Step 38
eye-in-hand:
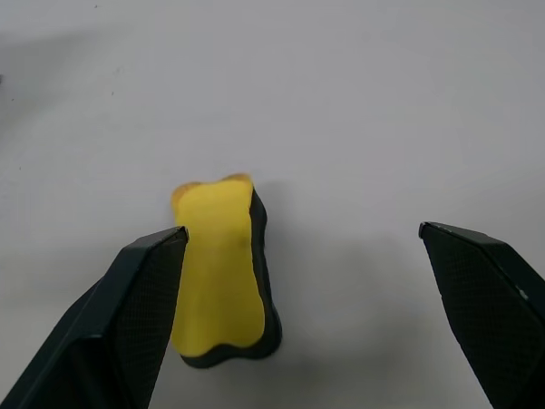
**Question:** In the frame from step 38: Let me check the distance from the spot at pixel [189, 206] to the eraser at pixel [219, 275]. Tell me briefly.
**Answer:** Somewhere around 1.3 inches.

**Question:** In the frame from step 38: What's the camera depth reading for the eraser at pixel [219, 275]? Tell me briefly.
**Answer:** Around 4.9 inches.

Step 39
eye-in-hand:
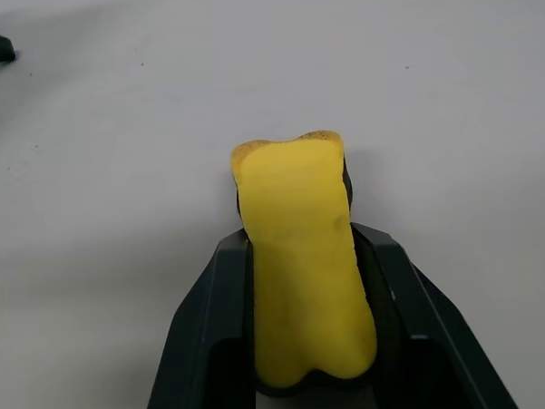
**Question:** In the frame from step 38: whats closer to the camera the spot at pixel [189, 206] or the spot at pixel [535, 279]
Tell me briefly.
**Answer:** Should be the spot at pixel [535, 279].

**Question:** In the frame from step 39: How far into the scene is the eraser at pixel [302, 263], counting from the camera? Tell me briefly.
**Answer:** Estimated at 3.2 inches.

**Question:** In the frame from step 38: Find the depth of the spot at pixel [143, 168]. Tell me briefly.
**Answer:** Looks like 7.1 inches.

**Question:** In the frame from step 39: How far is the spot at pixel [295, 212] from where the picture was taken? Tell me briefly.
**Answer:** 3.5 inches from the camera.

